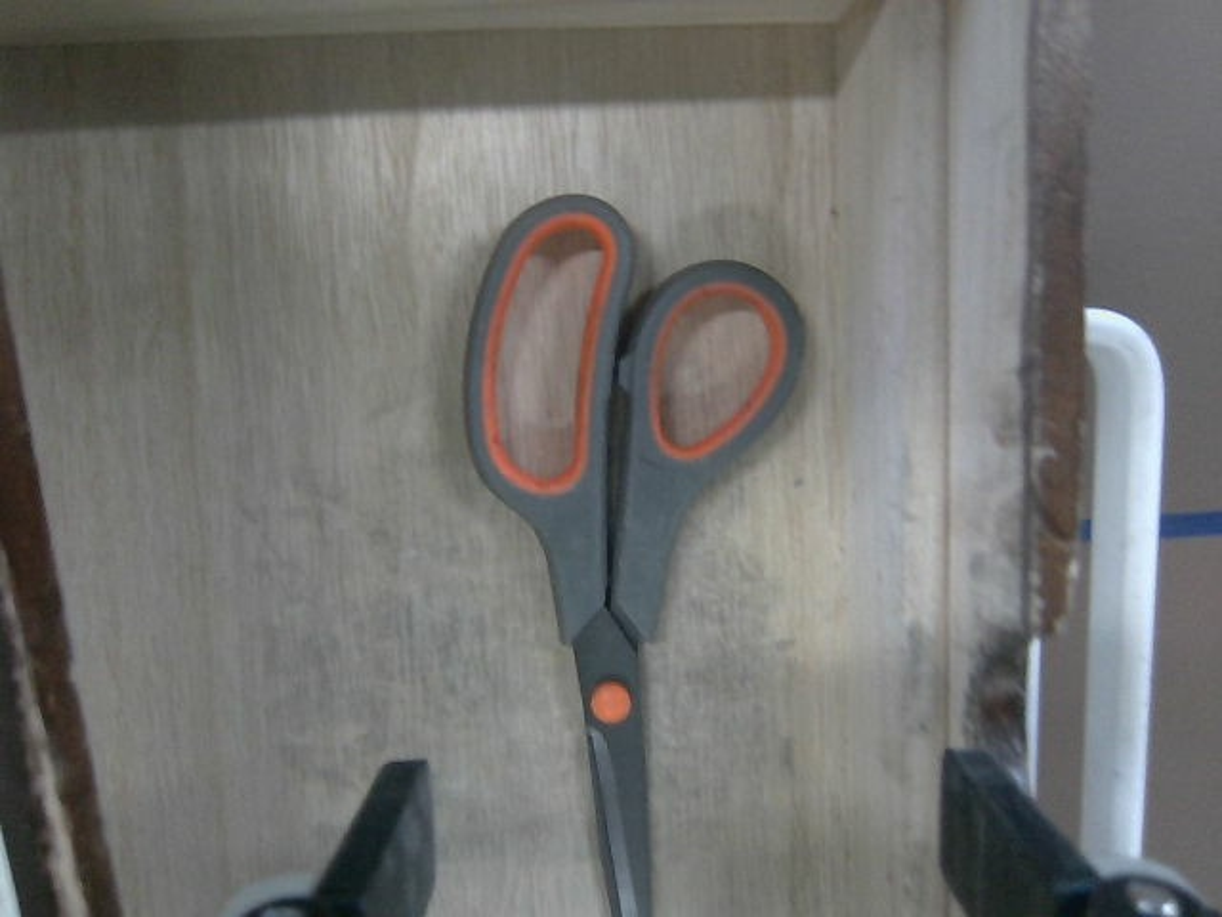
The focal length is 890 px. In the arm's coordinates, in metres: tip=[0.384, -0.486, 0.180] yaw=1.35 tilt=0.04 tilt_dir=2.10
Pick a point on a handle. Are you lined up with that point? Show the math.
Handle: at (558, 277)
Spot straight below the gripper: (657, 671)
Offset right in the image ≈ -0.023 m
Offset up in the image ≈ 0.097 m
Image right, in the arm's axes = (cos(yaw), sin(yaw)) = (cos(1.35), sin(1.35)) = (0.219, 0.976)
Image up, in the arm's axes = (-sin(yaw), cos(yaw)) = (-0.976, 0.219)
Move = offset right × image right + offset up × image up = -0.023 × (0.219, 0.976) + 0.097 × (-0.976, 0.219) = (-0.100, -0.001) m
Target = tip + move = (0.384, -0.486) + (-0.100, -0.001) = (0.284, -0.487) m
Distance to move = √((-0.100)² + (-0.001)²) = 0.100 m
Lined up (within 0.02 m)? 0.100 ≥ 0.02, so no
